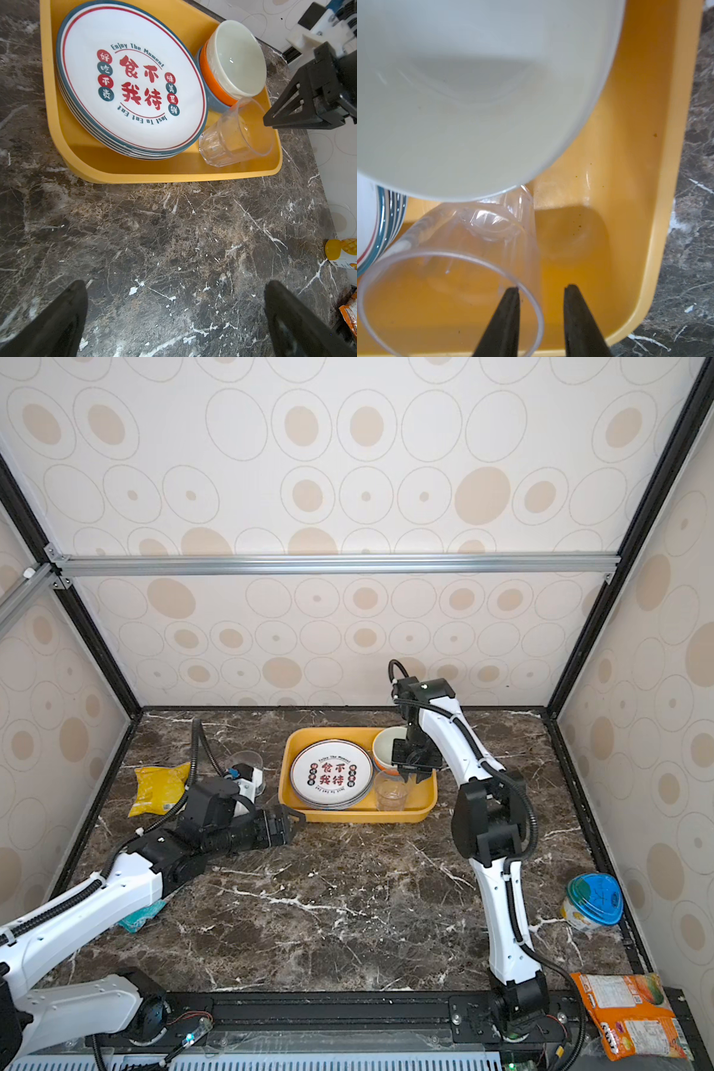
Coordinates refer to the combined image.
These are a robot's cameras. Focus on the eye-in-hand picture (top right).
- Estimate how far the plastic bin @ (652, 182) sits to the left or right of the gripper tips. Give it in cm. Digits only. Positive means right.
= 4.9
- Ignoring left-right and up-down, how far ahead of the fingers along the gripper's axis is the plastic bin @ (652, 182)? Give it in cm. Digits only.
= 2.1
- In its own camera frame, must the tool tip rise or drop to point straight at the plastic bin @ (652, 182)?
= up
